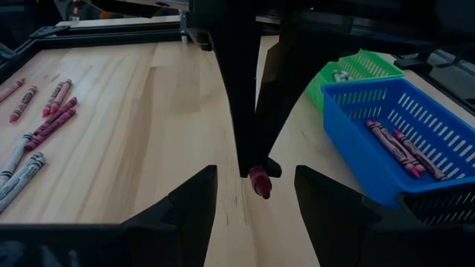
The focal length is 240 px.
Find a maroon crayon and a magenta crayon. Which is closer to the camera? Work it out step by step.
Maroon crayon: pixel (38, 139), depth ≈ 29.8 cm
Magenta crayon: pixel (399, 156), depth ≈ 26.9 cm
Depths: 26.9 < 29.8
Answer: magenta crayon
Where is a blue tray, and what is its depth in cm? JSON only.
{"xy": [388, 101], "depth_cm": 31.0}
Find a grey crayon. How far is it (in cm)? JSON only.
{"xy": [18, 151], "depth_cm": 28.1}
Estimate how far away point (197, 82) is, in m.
0.41
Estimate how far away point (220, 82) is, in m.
0.40
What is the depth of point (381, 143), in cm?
29.3
